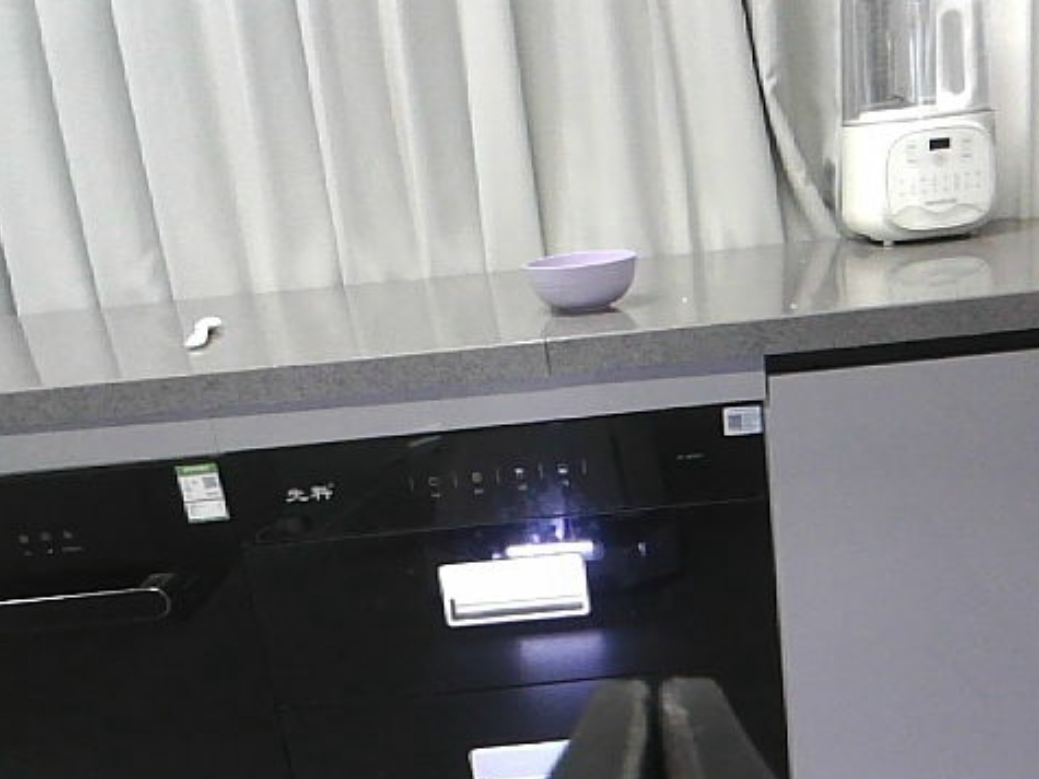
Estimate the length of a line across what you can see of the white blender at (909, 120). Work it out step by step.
Real size ≈ 20.1 cm
Opposite edges: (843, 120), (991, 120)
Apparent size = 991 - 843 = 148 px
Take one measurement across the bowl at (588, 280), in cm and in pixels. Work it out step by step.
Real size ≈ 11.4 cm
Opposite edges: (530, 280), (631, 280)
Apparent size = 631 - 530 = 101 px
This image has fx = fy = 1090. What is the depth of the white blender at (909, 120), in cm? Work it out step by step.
Distance = focal length * real size / apparent size = 1090 * 20.1 / 148 = 148.0 cm
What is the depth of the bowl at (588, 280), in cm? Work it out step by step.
Distance = focal length * real size / apparent size = 1090 * 11.4 / 101 = 123.0 cm
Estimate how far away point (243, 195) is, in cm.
171.0
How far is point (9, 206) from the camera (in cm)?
171.0
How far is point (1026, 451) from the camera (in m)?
1.17
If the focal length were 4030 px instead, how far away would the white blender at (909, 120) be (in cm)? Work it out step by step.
Distance = focal length * real size / apparent size = 4030 * 20.1 / 148 = 547.3 cm
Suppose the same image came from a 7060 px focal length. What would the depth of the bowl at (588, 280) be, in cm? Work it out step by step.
Distance = focal length * real size / apparent size = 7060 * 11.4 / 101 = 796.9 cm
